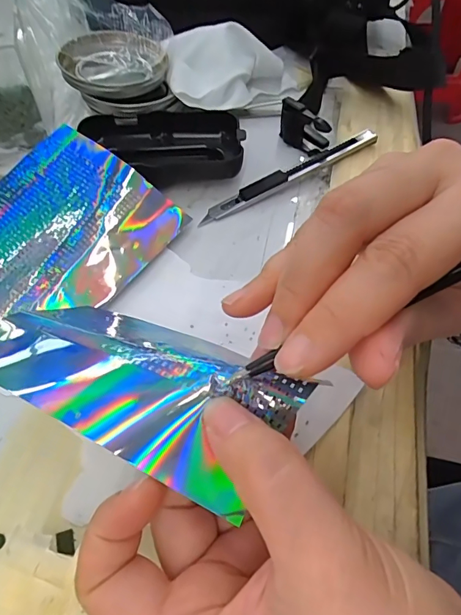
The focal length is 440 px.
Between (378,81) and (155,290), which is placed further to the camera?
(378,81)

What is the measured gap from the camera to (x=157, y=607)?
0.416 ft

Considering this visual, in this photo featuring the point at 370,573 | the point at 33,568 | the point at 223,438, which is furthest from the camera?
the point at 33,568

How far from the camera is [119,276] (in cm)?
24.7

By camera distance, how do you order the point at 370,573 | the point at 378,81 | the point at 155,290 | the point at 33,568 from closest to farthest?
the point at 370,573
the point at 33,568
the point at 155,290
the point at 378,81

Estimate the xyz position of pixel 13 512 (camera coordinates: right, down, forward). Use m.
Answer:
(-0.095, 0.090, 0.191)

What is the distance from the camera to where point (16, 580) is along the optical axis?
14.9 centimetres

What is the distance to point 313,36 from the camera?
34.2 centimetres

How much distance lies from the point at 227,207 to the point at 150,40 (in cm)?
17.3

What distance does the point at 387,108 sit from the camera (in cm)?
33.3

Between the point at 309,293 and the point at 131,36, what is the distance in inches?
12.39

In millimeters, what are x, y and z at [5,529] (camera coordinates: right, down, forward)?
(-96, 95, 187)

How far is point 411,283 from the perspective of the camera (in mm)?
120

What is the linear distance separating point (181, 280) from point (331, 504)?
16.5 cm

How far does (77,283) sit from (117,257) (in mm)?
27

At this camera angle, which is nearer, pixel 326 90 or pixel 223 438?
pixel 223 438

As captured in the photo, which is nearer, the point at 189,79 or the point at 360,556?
the point at 360,556

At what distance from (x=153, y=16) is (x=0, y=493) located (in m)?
0.351

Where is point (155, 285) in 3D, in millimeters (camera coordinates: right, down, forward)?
(-43, -12, 250)

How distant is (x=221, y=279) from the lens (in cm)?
25.4

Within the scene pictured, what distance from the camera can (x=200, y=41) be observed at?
33.0cm

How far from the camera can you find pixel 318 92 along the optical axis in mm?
338

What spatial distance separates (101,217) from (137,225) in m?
0.021
